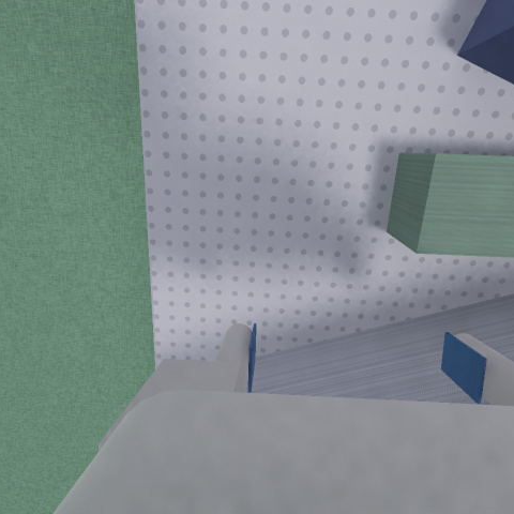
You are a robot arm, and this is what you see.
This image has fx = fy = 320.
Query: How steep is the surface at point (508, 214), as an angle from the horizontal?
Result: 0°
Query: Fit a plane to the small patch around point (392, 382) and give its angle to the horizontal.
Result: 90°
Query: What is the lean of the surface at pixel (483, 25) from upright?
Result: 0°
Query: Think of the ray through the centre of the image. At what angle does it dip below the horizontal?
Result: 71°
